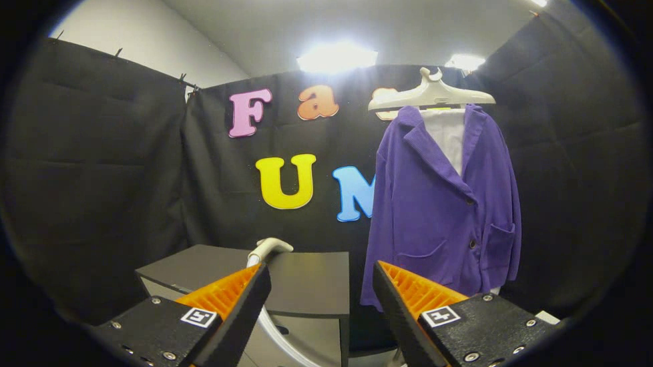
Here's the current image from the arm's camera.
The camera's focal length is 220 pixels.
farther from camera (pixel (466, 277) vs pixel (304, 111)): pixel (304, 111)
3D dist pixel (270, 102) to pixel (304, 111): 8.3 in
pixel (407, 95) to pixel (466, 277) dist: 21.5 in
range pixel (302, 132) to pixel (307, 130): 1.1 in
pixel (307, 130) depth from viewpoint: 43.2 in
